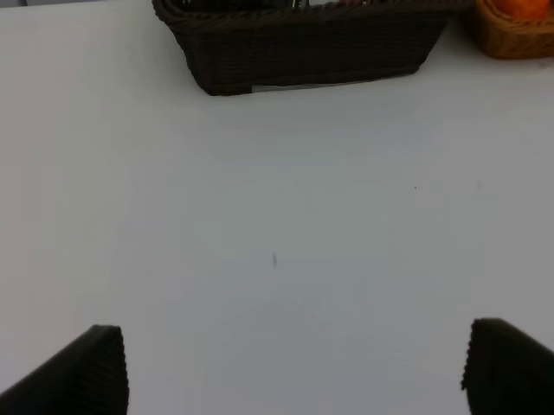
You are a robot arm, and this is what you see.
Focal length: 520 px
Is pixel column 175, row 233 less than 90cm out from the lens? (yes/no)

yes

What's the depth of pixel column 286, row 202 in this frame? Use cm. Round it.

45

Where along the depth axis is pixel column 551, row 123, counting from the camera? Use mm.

510

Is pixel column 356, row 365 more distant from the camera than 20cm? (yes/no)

yes

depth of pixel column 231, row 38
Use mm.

462

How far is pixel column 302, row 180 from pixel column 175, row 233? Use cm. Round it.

12

